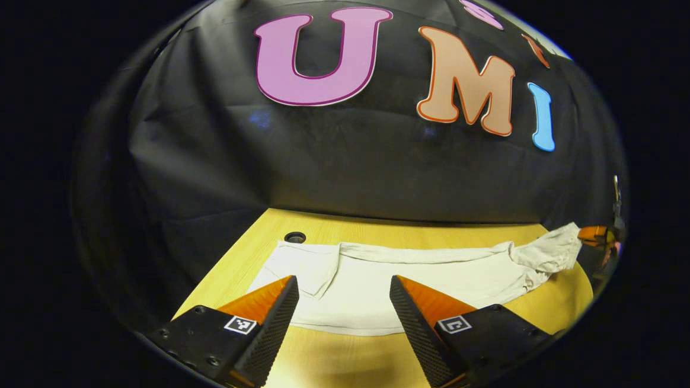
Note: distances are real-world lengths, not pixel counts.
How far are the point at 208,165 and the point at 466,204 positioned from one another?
28.22 inches

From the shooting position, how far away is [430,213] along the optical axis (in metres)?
0.470

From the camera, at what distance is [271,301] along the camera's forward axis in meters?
0.099

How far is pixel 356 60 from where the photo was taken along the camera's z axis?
0.288 m

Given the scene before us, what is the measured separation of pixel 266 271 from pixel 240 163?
0.318m

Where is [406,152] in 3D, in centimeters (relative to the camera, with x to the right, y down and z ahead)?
(13.7, -10.5, 39.5)

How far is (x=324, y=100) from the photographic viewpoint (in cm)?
34.6

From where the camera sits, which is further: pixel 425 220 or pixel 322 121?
pixel 425 220

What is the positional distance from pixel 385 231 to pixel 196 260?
2.068 ft

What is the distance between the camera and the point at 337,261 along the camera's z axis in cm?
35.1

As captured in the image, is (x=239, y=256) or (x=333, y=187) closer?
(x=239, y=256)

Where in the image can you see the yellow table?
(335,359)

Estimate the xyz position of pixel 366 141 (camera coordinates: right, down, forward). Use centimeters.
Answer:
(4.6, -12.9, 39.3)

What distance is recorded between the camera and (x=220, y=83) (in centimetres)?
31.2

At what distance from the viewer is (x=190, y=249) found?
1.467 feet

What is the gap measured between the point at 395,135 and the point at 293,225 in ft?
1.160

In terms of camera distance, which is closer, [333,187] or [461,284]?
[461,284]

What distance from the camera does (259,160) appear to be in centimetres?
44.3
